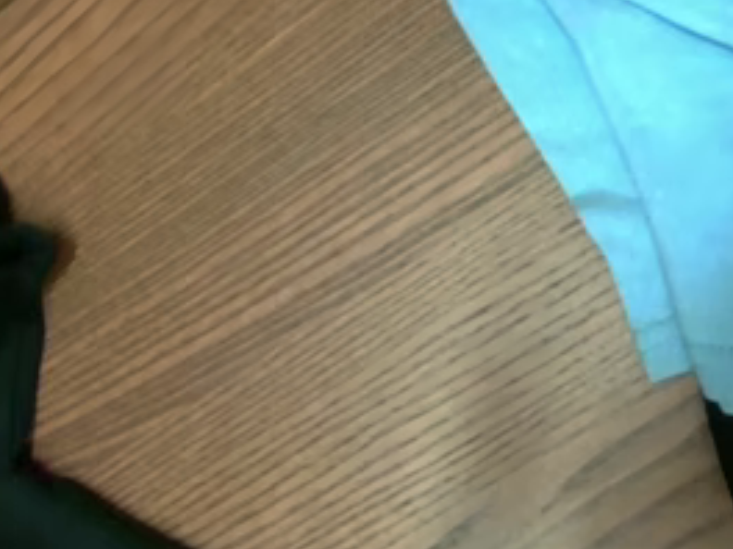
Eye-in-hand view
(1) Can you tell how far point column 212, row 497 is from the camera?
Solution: 31.0 centimetres.
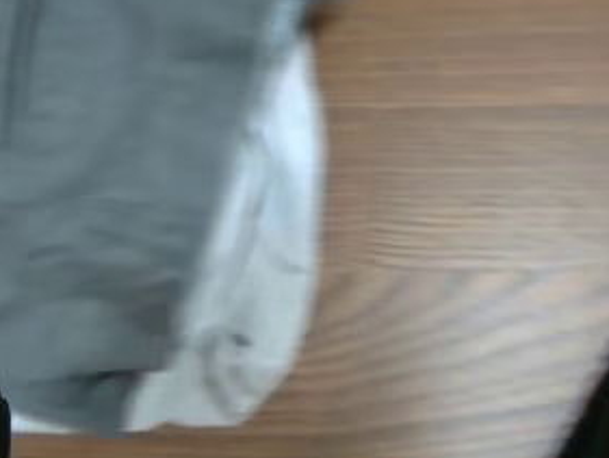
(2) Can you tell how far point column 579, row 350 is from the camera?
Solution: 35.4 centimetres.
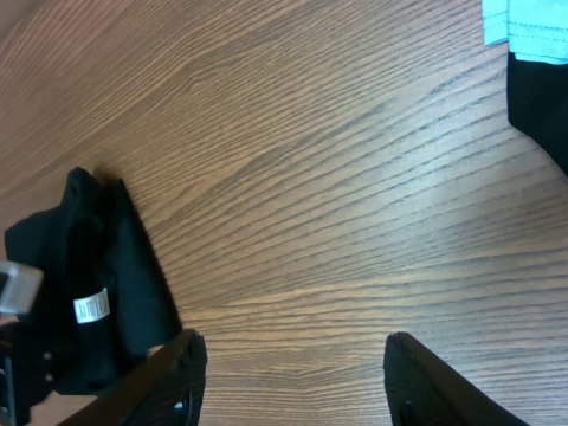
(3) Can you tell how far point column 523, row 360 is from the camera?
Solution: 25.6 centimetres.
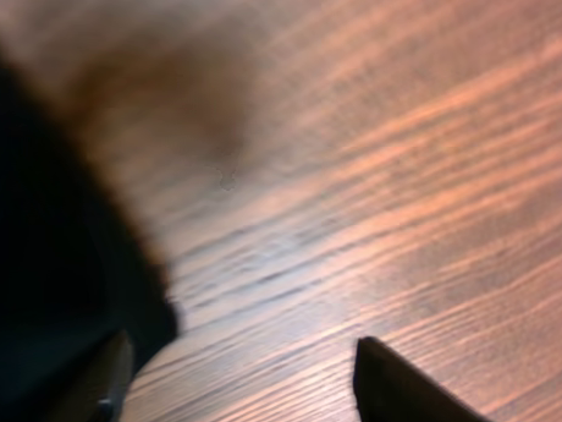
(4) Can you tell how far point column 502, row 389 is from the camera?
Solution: 20.7 centimetres.
